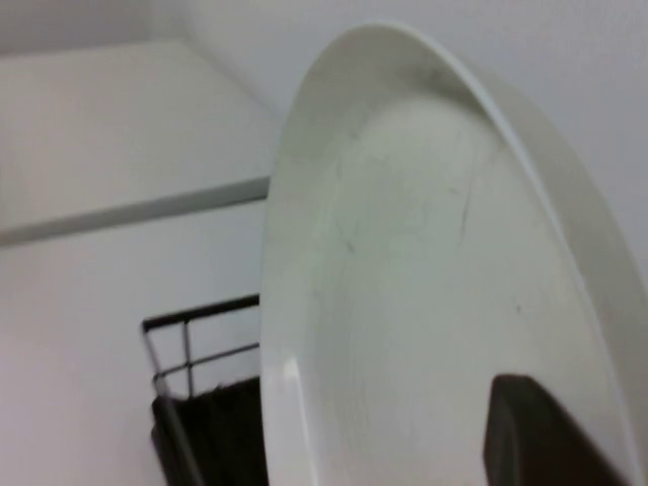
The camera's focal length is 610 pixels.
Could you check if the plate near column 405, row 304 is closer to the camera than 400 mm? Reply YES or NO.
YES
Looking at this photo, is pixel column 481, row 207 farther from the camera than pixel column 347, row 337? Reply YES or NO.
NO
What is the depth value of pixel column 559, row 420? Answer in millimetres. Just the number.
96
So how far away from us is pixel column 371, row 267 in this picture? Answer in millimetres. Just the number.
211
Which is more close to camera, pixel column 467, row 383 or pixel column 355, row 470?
pixel column 467, row 383
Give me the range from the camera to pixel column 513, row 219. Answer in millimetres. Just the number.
142
